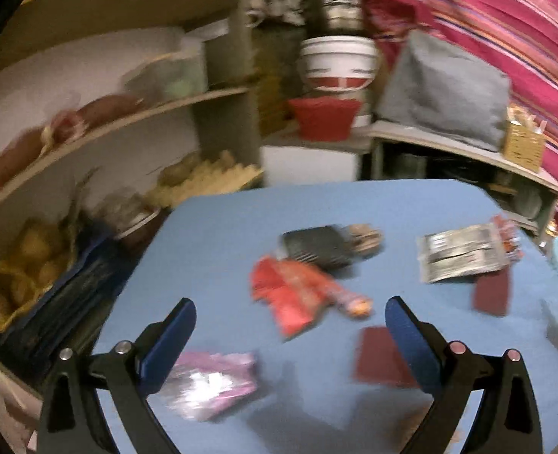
please estimate depth for the spot at pixel 371,84
(A) 779 mm
(B) 552 mm
(A)
Pick the farther one: the spot at pixel 392,94 or the spot at pixel 226,428.
(A) the spot at pixel 392,94
(B) the spot at pixel 226,428
(A)
Please estimate how far the spot at pixel 282,95 lies from the spot at pixel 226,428.
(A) 967 mm
(B) 484 mm
(C) 3863 mm
(D) 1933 mm
(A)
I'm trying to figure out if the spot at pixel 282,95 or the spot at pixel 252,236 is closer to the camera. Which?
(A) the spot at pixel 252,236
(B) the spot at pixel 282,95
(A)
Can you tell if the spot at pixel 165,161 is more than 900 mm away from the camera?
(A) Yes
(B) No
(B)
Find the distance between the spot at pixel 364,342 and the camera.
(A) 115 mm
(B) 195 mm
(B)
